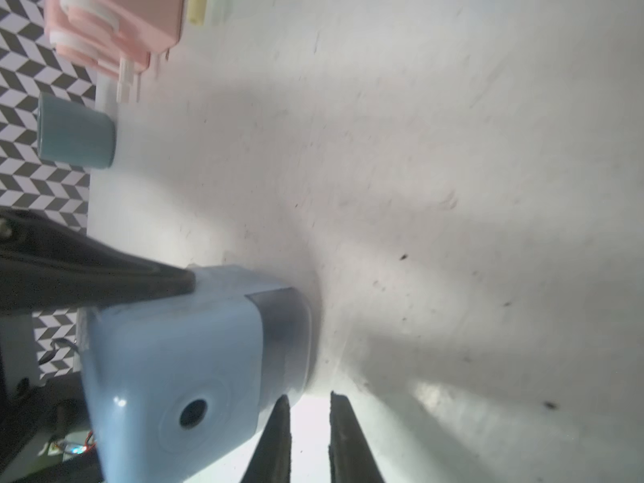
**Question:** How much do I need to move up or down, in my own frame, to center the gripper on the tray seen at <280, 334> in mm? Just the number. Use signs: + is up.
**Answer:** +11

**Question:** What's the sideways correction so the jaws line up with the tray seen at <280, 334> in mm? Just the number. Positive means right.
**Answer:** -8

